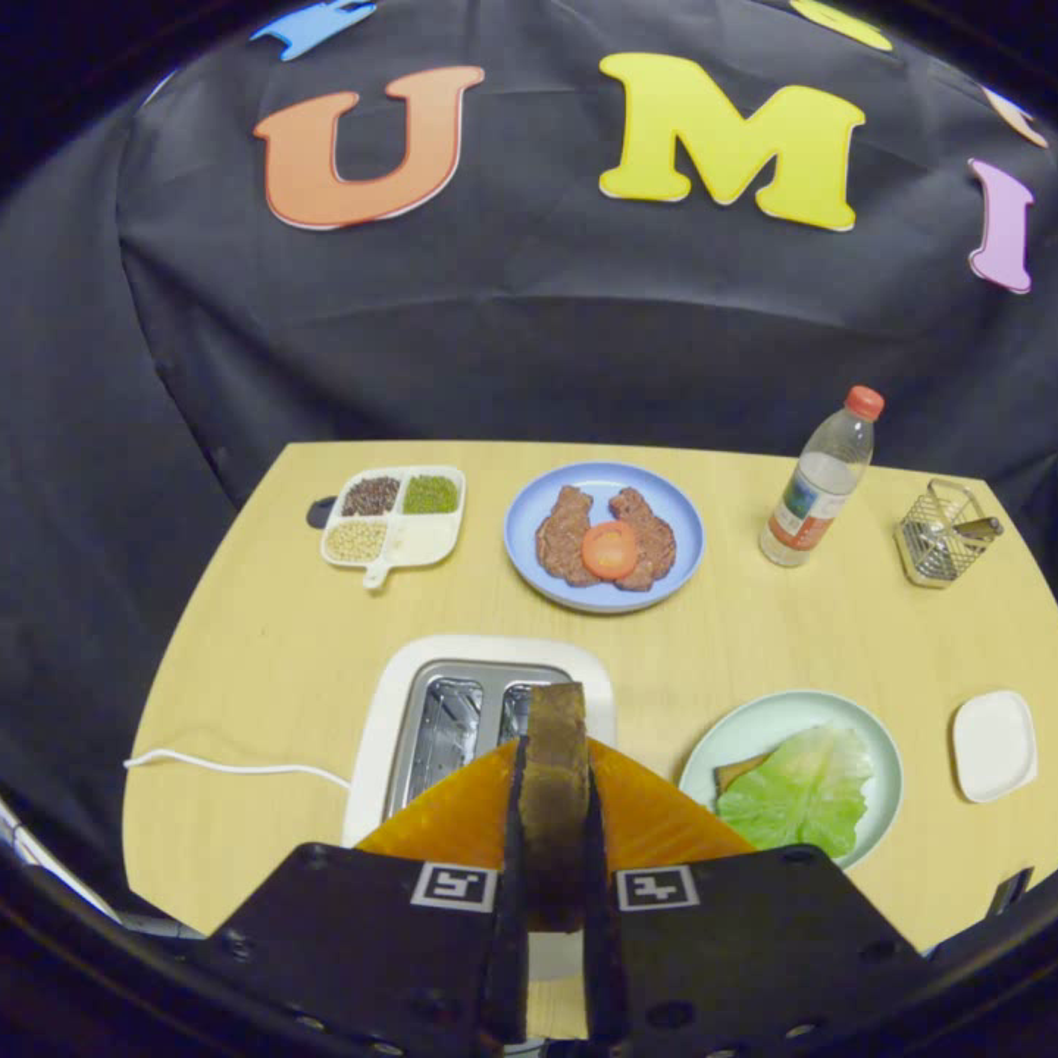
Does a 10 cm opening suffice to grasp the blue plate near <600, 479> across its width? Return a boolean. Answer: False
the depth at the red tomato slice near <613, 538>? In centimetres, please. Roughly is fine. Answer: 48 cm
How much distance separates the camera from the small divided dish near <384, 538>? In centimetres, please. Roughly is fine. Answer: 47 cm
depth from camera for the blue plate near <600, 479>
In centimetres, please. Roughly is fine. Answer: 56 cm
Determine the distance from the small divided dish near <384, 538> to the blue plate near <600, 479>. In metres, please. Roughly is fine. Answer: 0.26 m
